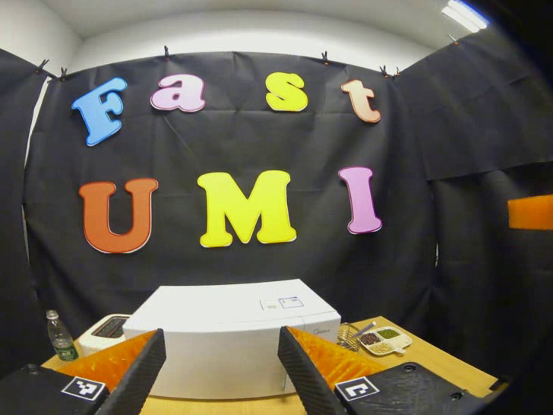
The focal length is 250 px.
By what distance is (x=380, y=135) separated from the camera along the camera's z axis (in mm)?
942

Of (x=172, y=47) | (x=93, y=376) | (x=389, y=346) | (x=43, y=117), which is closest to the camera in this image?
(x=93, y=376)

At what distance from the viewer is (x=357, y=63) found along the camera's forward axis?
107.1 cm

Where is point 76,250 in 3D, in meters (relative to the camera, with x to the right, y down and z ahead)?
(-0.669, 0.158, 0.602)

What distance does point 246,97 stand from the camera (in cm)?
87.9

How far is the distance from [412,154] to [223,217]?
0.85 meters

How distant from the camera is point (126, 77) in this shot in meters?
0.75

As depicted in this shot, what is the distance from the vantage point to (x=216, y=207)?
2.633 ft

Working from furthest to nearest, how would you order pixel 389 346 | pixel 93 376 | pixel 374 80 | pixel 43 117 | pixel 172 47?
pixel 374 80 → pixel 172 47 → pixel 43 117 → pixel 389 346 → pixel 93 376

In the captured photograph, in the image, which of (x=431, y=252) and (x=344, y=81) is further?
(x=344, y=81)

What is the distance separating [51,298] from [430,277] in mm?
1509

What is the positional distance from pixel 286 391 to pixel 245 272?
490 millimetres

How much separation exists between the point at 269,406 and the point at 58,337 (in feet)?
1.60

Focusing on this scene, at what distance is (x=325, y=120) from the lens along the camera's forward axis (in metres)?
0.94

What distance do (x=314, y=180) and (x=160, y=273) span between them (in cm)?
66.2

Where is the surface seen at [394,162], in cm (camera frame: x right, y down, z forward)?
(51.0, -22.0, 93.4)

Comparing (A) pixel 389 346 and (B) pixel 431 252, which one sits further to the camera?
(B) pixel 431 252

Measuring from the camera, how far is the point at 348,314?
2.716 ft

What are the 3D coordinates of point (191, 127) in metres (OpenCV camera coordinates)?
(-0.301, -0.343, 0.812)

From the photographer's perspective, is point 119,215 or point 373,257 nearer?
point 119,215

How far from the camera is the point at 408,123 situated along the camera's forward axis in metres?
0.94

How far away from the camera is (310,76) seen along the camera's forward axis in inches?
38.59

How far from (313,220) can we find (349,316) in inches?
17.62
